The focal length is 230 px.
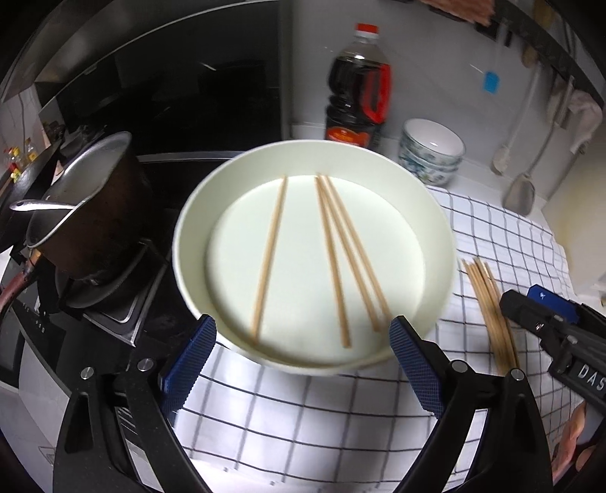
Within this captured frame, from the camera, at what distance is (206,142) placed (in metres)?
0.394

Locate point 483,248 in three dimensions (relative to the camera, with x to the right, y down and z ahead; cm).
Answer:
(30.0, -0.8, 30.3)

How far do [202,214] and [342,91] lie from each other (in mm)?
257

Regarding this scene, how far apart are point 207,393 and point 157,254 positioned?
17.2 centimetres

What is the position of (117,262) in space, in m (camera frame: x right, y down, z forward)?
(-0.214, 0.010, 0.205)

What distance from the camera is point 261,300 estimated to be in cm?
22.8

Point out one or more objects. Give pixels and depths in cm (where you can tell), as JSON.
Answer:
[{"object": "soy sauce bottle", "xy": [358, 90], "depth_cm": 26.7}, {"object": "white dish", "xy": [189, 242], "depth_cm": 22.2}, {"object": "checked cloth", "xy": [303, 409], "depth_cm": 18.6}, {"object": "dark pot", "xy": [87, 212]}]

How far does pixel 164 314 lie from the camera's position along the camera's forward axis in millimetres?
237

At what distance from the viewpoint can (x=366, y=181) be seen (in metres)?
0.318

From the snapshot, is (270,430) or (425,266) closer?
(270,430)

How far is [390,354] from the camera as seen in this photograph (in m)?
0.149

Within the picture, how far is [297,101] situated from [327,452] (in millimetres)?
536

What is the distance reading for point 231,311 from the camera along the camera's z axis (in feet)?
0.721

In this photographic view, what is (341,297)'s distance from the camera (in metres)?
0.230

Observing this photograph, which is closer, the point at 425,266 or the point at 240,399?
the point at 240,399

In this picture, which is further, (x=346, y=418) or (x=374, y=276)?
(x=374, y=276)

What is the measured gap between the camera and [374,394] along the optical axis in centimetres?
19.5

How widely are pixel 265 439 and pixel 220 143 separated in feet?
1.535
